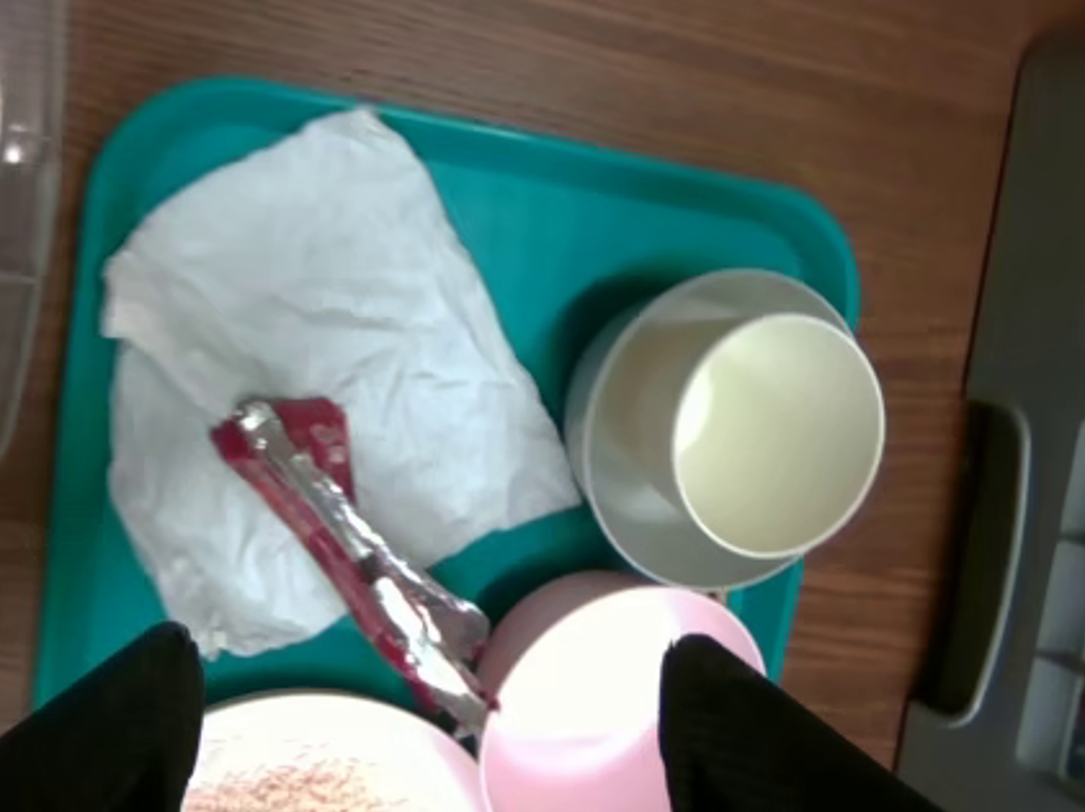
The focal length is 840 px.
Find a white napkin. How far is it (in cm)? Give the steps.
Location: (292, 279)
Edge pixels: (111, 479), (487, 291)
Apparent span = sqrt((487 - 111)^2 + (479 - 291)^2) = 420 px
Actual span: about 15.0 cm
Distance from the camera = focal length * actual span / apparent span = 840 * 15.0 / 420 = 30.0 cm
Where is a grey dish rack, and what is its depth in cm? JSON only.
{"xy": [1083, 715], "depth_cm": 34.0}
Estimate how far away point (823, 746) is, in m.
0.07
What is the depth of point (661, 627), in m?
0.34
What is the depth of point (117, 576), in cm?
30.3
